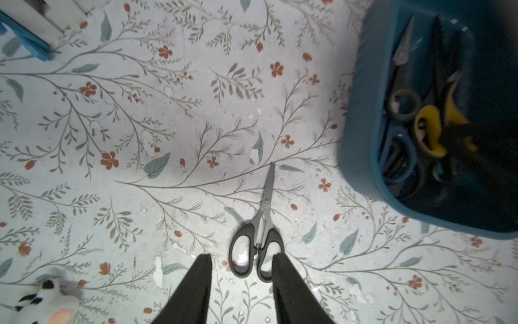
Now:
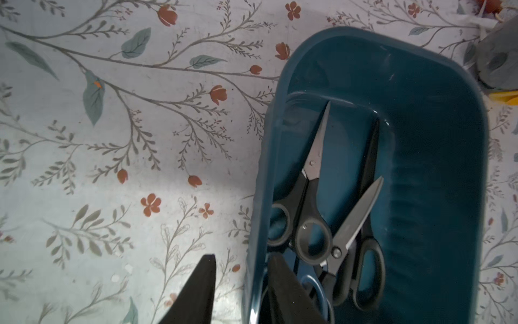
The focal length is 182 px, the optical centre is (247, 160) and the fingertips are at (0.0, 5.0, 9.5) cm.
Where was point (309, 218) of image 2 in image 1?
[400, 89]
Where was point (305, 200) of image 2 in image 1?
[395, 79]
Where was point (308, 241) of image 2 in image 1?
[399, 108]
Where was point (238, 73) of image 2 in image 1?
out of view
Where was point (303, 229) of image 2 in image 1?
[394, 100]
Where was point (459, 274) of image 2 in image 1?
out of view
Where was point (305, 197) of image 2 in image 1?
[395, 77]
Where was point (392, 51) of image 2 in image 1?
out of view
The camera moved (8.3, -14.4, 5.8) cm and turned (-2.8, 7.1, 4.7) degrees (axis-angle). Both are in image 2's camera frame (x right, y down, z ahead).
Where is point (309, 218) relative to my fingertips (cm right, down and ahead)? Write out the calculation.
In image 1: (400, 89)
Lens distortion: small
Without the rotation = (400, 89) rotated by (2.8, -7.1, -4.7) degrees = (362, 75)
Parallax in y = 75 - 218 = -143 px
Pixels from centre = 75 - 160 = -85 px
Depth = (focal length × move down - pixels from centre × move ahead) / parallax = (182 × (-14.4) - (-85) × 5.8) / (-143) = (-2620.8 - (-493)) / (-143) = -2127.8 / (-143) = 14.9 cm
Right of the camera ≈ 5.1 cm
Down from the camera ≈ 4.5 cm
Offset = (right, down, depth) - fingertips = (5.1, 4.5, 14.9) - (0.0, 5.0, 9.5) = (5.1, -0.5, 5.4) cm
Would closing now pinch that exact spot? no
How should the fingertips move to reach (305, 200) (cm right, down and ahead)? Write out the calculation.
In image 1: (395, 79)
Lens distortion: small
Without the rotation = (395, 79) rotated by (2.8, -7.1, -4.7) degrees = (357, 65)
Parallax in y = 65 - 200 = -135 px
Pixels from centre = 65 - 160 = -95 px
Depth = (focal length × move down - pixels from centre × move ahead) / parallax = (182 × (-14.4) - (-95) × 5.8) / (-135) = (-2620.8 - (-551)) / (-135) = -2069.8 / (-135) = 15.3 cm
Right of the camera ≈ 4.9 cm
Down from the camera ≈ 3.1 cm
Offset = (right, down, depth) - fingertips = (4.9, 3.1, 15.3) - (0.0, 5.0, 9.5) = (4.9, -1.9, 5.8) cm
Would closing now pinch that exact spot? no
